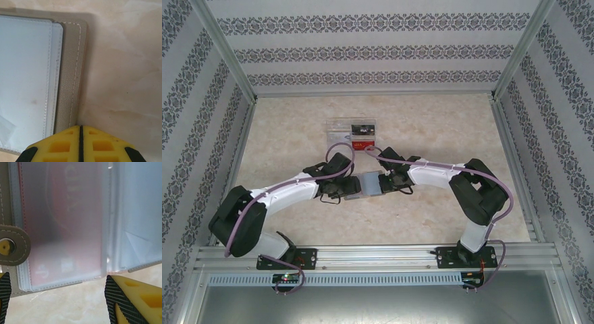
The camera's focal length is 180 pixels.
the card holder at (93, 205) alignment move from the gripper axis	2.4 cm to the right; 2.6 cm up
